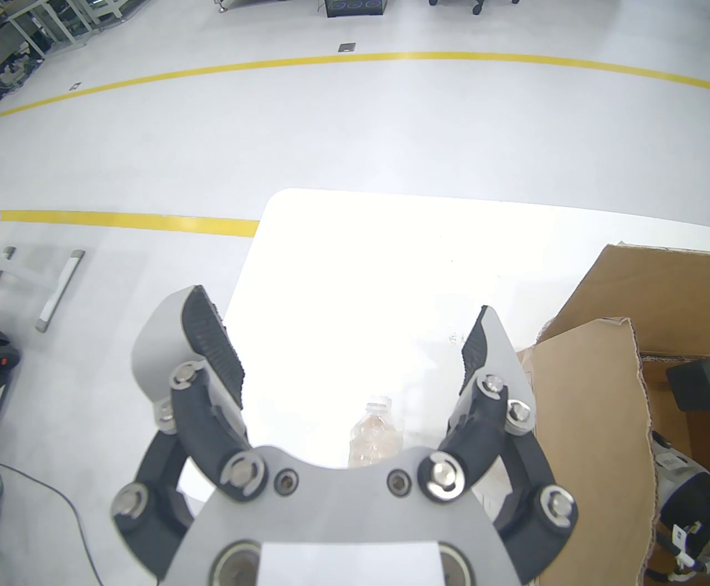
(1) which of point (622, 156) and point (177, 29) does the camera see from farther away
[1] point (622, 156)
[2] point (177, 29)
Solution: [2] point (177, 29)
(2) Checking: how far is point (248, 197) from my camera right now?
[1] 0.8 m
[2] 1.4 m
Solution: [2] 1.4 m
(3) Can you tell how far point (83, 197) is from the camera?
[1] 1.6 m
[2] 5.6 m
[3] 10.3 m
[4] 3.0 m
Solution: [1] 1.6 m
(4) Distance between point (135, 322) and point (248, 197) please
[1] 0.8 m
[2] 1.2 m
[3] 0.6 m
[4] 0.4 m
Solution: [1] 0.8 m
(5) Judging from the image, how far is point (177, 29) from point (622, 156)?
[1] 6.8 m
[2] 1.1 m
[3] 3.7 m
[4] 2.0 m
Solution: [3] 3.7 m
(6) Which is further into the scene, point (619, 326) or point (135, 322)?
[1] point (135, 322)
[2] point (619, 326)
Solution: [1] point (135, 322)
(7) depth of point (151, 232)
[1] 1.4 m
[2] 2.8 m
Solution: [1] 1.4 m
